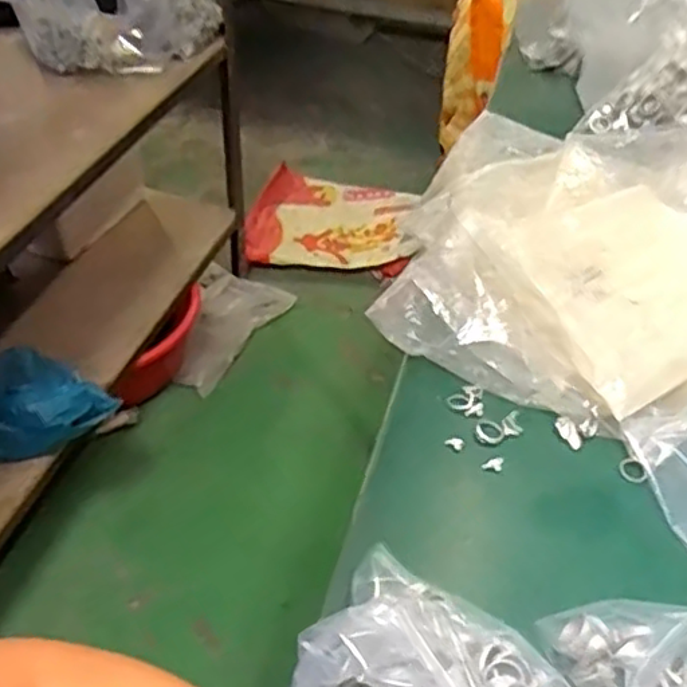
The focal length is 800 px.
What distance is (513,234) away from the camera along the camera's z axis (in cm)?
72.4

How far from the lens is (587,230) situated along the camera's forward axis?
2.619 feet

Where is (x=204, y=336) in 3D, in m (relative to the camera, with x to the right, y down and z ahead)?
(-0.292, -0.014, 1.664)

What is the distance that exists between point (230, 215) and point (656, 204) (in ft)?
3.231

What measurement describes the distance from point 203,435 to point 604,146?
0.888m

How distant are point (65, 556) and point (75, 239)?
1.936 ft

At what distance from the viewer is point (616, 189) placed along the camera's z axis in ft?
2.866

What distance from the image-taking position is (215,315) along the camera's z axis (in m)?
1.719

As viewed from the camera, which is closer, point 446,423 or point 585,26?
point 446,423

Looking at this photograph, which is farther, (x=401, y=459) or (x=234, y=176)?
(x=234, y=176)

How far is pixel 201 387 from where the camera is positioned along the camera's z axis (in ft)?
5.245

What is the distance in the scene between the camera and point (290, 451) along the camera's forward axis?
4.865 ft

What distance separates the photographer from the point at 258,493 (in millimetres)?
1416

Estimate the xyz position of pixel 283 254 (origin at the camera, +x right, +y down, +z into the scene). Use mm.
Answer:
(-143, -209, 1894)

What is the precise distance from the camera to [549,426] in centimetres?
63.5

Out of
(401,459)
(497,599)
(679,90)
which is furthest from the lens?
(679,90)

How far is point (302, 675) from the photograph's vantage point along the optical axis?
0.416 metres

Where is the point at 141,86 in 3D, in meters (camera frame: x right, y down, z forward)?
(-0.318, -0.402, 1.262)

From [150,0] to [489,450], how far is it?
3.323 feet

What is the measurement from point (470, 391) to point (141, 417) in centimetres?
100.0

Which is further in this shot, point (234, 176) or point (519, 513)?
point (234, 176)

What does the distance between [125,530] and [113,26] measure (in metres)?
0.860

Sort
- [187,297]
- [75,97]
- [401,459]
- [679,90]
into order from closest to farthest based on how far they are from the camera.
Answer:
[401,459], [679,90], [75,97], [187,297]
